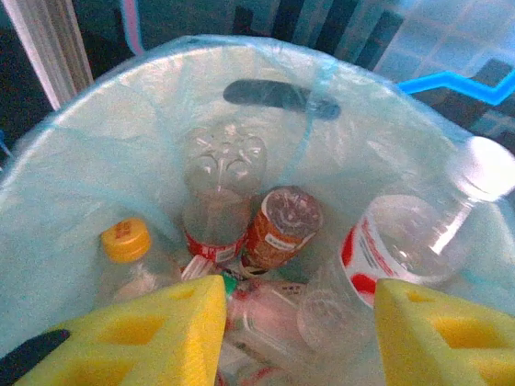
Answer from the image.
Input: From the camera's view, is it untrue that the yellow cap located at 125,241 is not to the left of the white cap located at 485,170?
Output: yes
Input: If this photo were mirrored side-to-side, on which side of centre would the white cap located at 485,170 be: left or right?
Output: left
Input: Would pulling the yellow cap located at 125,241 to the left bring it closer to the centre of the photo?
Output: no
Input: If this photo were flipped upside down, would the yellow cap located at 125,241 appear above the white cap located at 485,170?
Output: yes
Input: Viewed upside down, would the yellow cap located at 125,241 look lower in the photo than the white cap located at 485,170?
Output: no
